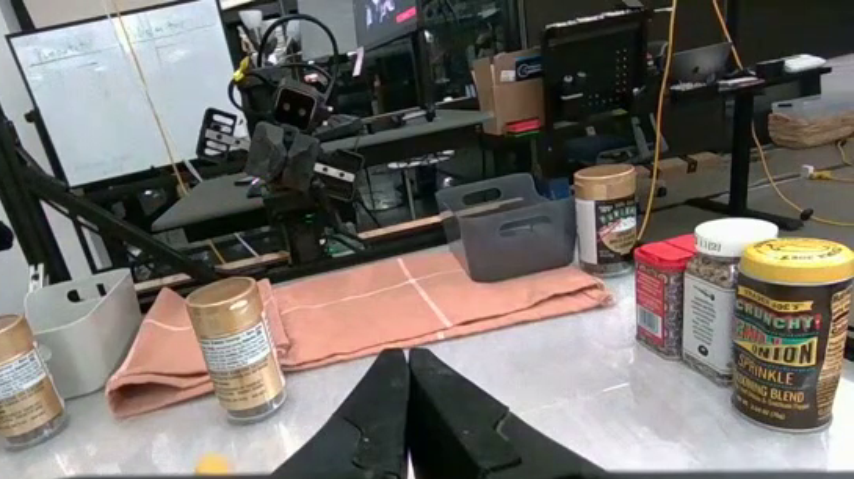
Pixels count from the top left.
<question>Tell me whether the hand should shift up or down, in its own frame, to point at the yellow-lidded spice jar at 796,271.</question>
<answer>down</answer>
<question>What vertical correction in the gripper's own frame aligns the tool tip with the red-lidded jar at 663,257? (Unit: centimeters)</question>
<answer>down 5.8</answer>
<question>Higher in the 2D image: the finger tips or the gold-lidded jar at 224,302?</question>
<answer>The gold-lidded jar at 224,302</answer>
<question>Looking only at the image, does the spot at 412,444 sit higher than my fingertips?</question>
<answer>No</answer>
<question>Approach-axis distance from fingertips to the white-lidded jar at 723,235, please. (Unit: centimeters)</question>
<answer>22.6</answer>
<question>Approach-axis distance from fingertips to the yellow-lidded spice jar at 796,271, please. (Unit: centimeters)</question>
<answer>15.9</answer>
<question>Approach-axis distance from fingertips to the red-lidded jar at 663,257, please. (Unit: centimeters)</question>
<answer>26.3</answer>
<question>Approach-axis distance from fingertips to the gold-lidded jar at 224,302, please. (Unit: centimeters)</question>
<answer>26.2</answer>
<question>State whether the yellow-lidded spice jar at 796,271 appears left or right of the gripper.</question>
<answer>right</answer>
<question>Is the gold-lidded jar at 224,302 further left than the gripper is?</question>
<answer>Yes</answer>
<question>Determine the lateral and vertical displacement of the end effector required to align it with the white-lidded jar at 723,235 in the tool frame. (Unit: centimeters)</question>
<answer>right 22.5, down 3.1</answer>
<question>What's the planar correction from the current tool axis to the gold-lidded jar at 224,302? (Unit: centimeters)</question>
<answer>left 11.5, down 9.4</answer>
